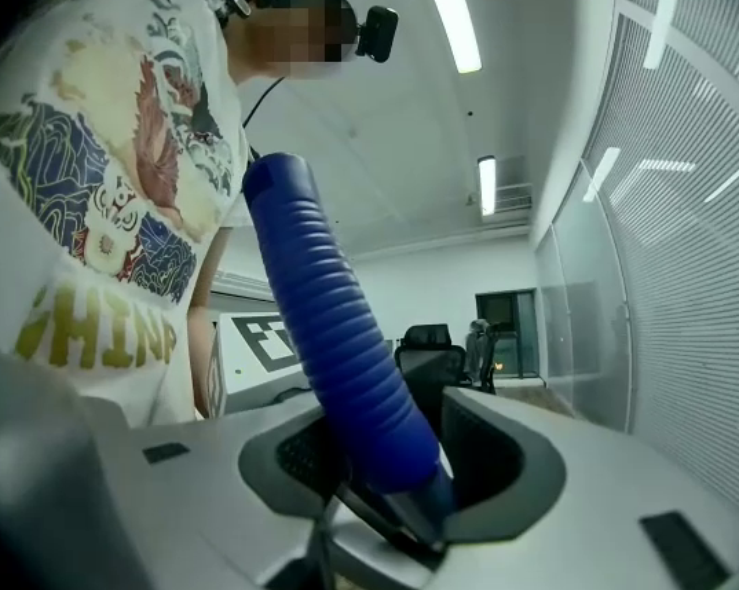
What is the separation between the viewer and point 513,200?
10.360 feet

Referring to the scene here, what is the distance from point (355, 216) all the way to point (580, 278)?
12.859 ft

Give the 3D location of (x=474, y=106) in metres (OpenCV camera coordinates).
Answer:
(1.220, -2.358, 1.800)

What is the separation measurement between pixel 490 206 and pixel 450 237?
187.1cm

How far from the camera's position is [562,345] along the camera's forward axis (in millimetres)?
2210

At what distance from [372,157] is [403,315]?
10.751 ft

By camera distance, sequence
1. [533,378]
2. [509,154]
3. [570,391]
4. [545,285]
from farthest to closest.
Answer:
1. [533,378]
2. [545,285]
3. [509,154]
4. [570,391]

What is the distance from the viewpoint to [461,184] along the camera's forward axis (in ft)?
10.202

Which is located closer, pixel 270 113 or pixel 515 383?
pixel 270 113

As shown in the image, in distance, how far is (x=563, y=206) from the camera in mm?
1610

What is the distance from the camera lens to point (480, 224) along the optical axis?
3.995 m

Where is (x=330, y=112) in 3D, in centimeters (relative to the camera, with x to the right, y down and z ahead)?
(-55.2, -225.7, 207.1)

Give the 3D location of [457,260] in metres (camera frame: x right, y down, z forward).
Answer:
(1.959, -0.771, 4.314)

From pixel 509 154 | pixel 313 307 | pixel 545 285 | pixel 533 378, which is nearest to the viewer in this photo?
pixel 313 307

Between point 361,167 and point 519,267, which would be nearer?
point 361,167

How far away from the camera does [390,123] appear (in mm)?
2196

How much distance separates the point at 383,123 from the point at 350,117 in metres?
0.430

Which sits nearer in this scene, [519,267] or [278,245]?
[278,245]

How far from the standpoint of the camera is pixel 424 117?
206.7 centimetres

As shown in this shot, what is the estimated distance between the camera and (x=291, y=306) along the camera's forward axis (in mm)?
80

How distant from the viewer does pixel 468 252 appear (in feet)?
13.834

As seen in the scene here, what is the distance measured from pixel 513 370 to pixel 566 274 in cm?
260.2

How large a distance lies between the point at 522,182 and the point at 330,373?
434.2 centimetres
